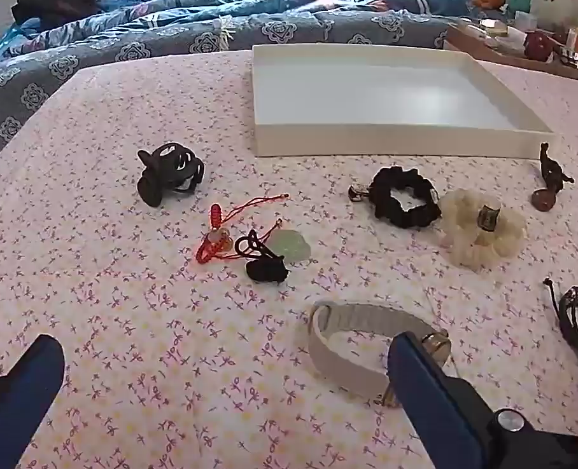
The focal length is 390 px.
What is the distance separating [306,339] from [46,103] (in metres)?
0.519

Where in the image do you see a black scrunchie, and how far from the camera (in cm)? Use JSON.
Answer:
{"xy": [404, 196], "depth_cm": 32.1}

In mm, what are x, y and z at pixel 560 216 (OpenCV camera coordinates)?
(260, -15, 308)

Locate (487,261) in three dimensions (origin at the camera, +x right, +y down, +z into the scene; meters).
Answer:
(0.150, 0.020, 0.269)

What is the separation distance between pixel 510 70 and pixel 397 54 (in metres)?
0.248

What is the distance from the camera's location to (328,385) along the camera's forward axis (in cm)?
20.3

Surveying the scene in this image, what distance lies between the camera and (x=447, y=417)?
0.259ft

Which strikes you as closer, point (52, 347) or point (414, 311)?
point (52, 347)

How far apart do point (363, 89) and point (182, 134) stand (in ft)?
0.759

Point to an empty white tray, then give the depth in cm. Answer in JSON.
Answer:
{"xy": [395, 103], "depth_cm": 44.2}

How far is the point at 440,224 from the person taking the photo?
0.974ft

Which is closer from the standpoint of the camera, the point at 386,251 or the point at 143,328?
the point at 143,328

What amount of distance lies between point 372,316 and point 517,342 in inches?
4.11

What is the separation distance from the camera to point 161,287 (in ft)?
0.814

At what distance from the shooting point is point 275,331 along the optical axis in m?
0.227

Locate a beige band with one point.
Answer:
(358,339)

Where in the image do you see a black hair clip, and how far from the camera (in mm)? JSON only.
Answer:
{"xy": [170, 173], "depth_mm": 295}

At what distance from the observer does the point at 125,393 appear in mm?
193

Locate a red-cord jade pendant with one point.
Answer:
[216,244]

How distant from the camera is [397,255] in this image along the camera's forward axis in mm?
272

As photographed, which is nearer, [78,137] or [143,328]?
[143,328]

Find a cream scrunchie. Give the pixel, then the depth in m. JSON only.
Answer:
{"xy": [482, 230], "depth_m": 0.272}

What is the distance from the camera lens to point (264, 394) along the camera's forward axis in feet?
0.650
